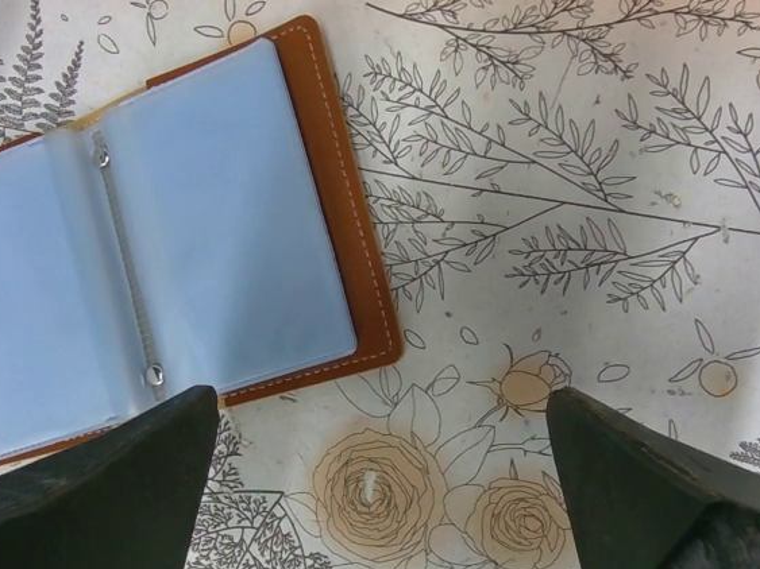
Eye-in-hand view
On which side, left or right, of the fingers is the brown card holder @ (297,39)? Left
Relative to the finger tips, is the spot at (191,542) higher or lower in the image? Lower
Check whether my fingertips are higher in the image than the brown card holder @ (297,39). No
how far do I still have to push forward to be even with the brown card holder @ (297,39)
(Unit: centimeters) 9.0 cm
